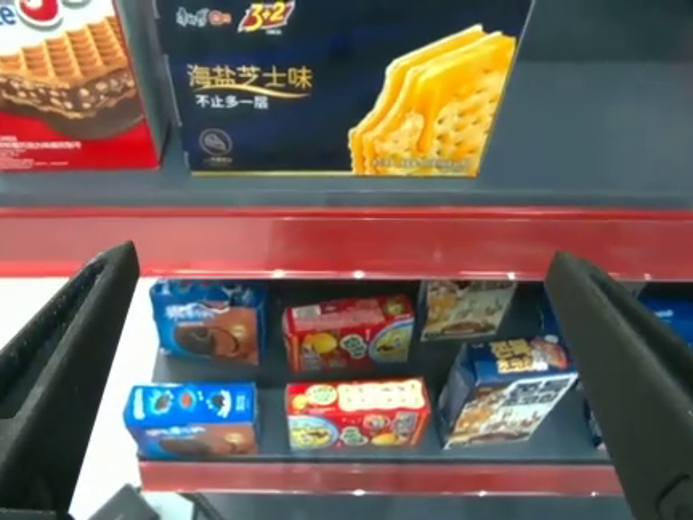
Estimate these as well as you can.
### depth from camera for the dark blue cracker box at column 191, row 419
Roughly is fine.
46 centimetres.

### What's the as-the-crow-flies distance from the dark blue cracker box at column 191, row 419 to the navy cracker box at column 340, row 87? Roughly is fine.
34 centimetres.

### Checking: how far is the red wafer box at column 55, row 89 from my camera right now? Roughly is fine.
21 centimetres.

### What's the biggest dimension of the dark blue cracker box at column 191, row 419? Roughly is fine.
12 centimetres.

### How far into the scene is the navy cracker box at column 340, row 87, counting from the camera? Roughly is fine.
20 centimetres.

